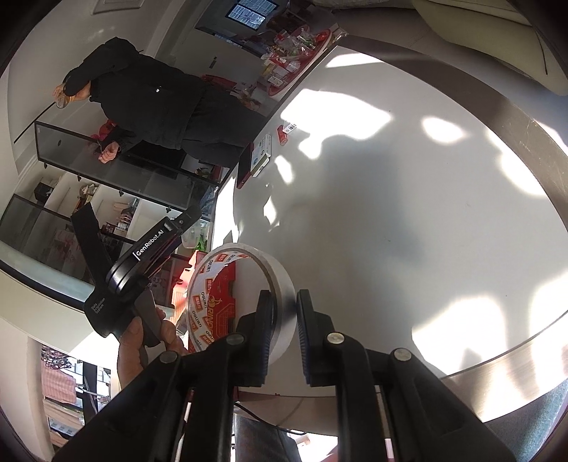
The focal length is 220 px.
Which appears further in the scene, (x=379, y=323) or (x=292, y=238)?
(x=292, y=238)

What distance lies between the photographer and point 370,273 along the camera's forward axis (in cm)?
19.1

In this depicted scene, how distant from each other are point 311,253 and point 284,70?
1.468m

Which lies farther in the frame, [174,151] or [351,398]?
[174,151]

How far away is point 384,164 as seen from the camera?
8.25 inches

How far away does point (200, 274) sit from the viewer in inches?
6.60

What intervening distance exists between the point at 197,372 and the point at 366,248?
18.3cm

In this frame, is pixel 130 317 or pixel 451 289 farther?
pixel 130 317

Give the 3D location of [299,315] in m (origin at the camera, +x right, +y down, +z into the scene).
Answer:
(0.008, 0.039, 0.105)

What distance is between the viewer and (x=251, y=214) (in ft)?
1.507

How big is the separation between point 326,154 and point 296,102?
0.863ft

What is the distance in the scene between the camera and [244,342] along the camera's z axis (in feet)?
0.257

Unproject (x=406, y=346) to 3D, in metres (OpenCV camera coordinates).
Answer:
(0.098, 0.086, 0.138)

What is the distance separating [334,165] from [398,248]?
0.155m

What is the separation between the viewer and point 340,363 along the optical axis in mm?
66

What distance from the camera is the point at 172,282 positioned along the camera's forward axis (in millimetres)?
1507

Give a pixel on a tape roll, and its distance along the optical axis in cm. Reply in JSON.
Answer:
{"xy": [207, 283], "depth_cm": 17.2}

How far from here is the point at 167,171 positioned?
204.8 cm
